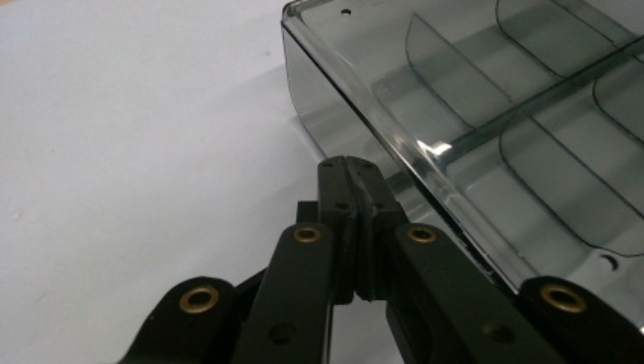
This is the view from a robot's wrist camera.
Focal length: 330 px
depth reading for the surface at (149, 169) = 13.4 centimetres
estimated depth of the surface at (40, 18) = 17.7 centimetres
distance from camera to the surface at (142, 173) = 13.3 centimetres
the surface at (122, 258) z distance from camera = 11.7 centimetres
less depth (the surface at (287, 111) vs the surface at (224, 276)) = the surface at (224, 276)
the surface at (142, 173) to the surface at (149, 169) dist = 0.3 centimetres
